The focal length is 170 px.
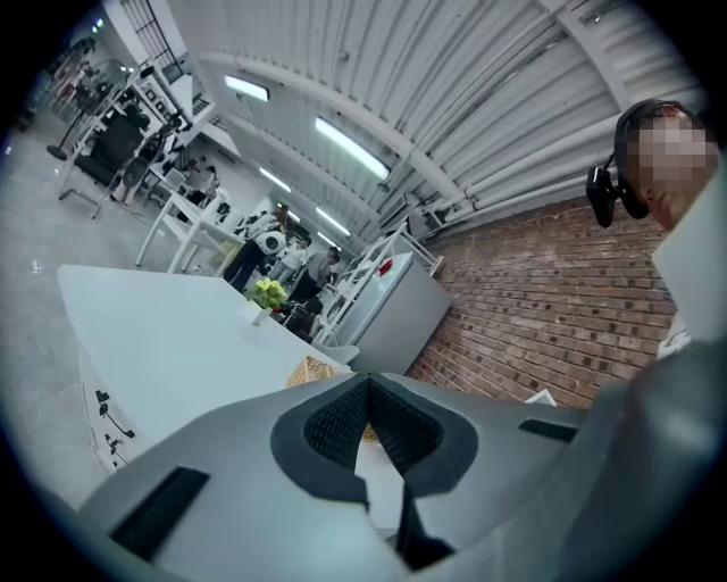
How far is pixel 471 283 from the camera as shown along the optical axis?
1367 millimetres

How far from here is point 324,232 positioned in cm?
453.9

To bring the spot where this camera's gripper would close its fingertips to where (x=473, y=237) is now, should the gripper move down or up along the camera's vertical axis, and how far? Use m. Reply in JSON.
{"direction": "up", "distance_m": 0.666}

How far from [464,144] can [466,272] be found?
1.396 metres

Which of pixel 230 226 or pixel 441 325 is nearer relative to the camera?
pixel 441 325

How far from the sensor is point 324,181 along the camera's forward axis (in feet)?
11.217

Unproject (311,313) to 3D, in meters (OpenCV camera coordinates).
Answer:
(-0.524, 0.233, 1.640)

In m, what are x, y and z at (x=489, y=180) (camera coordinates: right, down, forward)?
(1.153, -1.020, 1.230)

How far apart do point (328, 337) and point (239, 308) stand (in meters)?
1.192

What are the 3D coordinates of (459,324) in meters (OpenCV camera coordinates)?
(0.729, 0.271, 1.215)

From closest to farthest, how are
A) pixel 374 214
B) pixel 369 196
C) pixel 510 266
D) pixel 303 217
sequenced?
pixel 510 266
pixel 369 196
pixel 374 214
pixel 303 217

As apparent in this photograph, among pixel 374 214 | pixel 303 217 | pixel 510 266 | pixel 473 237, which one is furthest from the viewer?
pixel 303 217

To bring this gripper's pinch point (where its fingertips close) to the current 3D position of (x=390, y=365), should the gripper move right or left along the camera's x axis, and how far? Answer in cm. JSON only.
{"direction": "right", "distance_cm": 17.9}

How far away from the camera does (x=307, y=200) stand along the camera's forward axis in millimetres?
4214

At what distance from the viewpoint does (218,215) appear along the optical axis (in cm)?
133.2

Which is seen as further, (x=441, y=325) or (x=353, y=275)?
(x=353, y=275)

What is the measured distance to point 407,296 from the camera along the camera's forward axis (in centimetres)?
121.5

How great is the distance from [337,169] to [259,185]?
272.5 centimetres

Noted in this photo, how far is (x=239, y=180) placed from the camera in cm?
387.8

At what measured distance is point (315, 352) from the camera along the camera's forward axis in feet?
2.154

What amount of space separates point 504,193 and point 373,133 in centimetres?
163.7

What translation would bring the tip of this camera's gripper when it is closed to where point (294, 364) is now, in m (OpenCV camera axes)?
(-0.219, 0.172, 0.362)

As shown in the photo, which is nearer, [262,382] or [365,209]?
[262,382]

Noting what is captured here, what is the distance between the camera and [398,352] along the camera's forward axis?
121.9 cm

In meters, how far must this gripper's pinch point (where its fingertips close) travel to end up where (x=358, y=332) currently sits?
1.056

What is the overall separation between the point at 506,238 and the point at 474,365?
3.880 ft

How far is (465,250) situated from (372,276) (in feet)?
3.599
